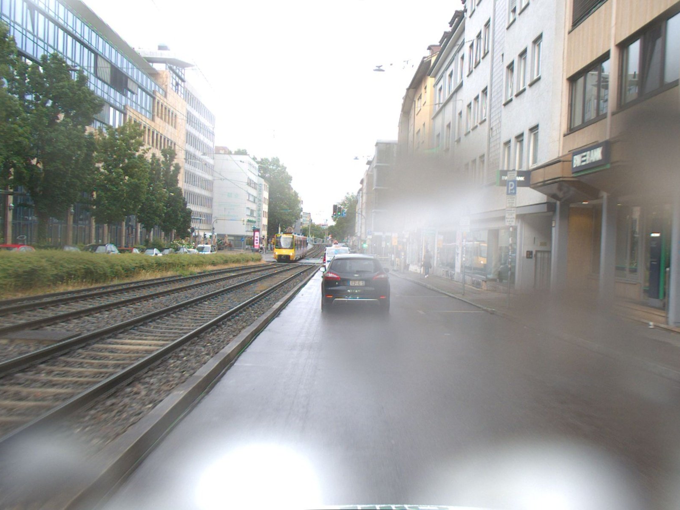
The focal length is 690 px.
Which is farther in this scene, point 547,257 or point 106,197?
point 106,197

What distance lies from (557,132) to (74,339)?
15.1 metres

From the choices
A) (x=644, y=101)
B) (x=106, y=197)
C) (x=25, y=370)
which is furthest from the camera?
(x=106, y=197)

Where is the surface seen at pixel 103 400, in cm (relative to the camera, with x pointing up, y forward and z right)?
(-138, 690, -236)

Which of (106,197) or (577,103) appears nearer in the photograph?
(577,103)

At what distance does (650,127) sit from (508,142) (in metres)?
13.7

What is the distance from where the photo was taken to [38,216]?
39820mm

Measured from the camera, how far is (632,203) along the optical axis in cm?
1761

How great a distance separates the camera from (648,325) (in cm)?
1394

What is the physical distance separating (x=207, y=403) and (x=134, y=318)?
28.4 ft

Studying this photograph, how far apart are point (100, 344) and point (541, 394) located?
6940 millimetres

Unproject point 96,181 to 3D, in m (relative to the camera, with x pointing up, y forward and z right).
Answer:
(4.96, 49.27, -17.30)

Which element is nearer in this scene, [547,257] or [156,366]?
[156,366]

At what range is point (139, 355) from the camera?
10.2 m

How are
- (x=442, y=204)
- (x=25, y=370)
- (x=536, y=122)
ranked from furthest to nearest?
(x=442, y=204) → (x=536, y=122) → (x=25, y=370)

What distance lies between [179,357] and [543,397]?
5106mm

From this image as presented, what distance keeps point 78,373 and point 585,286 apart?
15.7 m

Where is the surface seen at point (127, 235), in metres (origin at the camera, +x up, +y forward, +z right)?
(1.79, 66.90, -20.49)

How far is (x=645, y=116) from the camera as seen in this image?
14851mm

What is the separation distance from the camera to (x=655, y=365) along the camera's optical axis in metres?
9.25

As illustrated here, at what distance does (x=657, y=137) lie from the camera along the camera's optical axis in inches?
474

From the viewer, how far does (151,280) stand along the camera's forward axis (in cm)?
2893

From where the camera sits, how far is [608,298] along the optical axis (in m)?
16.7
